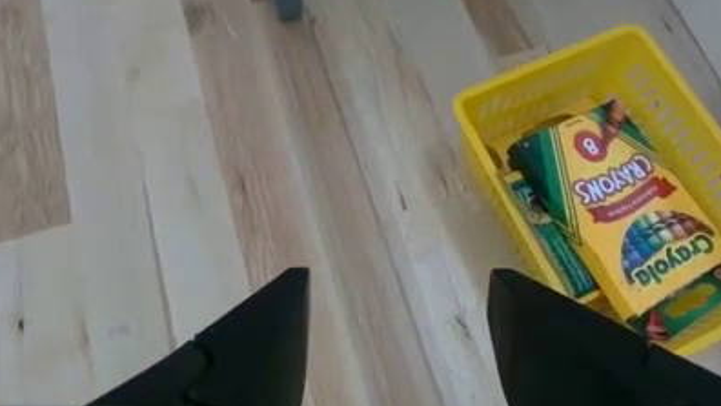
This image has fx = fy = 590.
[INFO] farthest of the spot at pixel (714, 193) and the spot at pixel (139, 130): the spot at pixel (139, 130)
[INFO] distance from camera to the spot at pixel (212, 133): 14in
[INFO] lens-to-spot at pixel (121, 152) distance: 13in
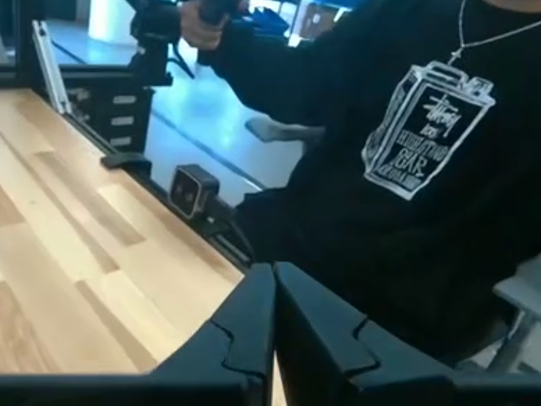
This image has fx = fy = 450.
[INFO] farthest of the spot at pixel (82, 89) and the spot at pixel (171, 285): the spot at pixel (82, 89)
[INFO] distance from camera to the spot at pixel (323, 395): 3in
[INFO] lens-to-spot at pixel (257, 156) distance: 116in
